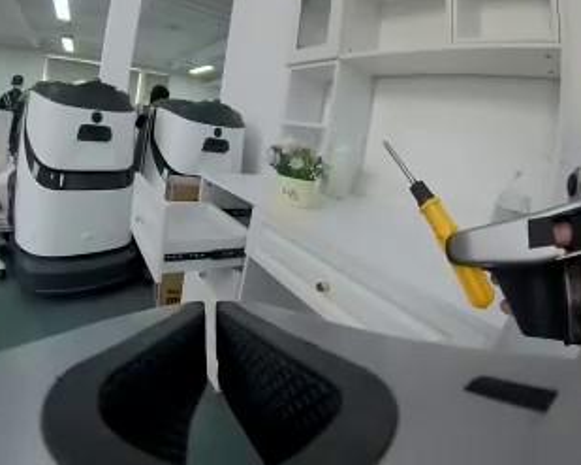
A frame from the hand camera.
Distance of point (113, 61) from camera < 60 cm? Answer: no
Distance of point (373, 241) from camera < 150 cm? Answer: yes
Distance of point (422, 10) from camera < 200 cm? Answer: yes
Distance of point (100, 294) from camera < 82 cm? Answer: no
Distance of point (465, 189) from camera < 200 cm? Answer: yes
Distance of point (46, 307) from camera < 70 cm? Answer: no
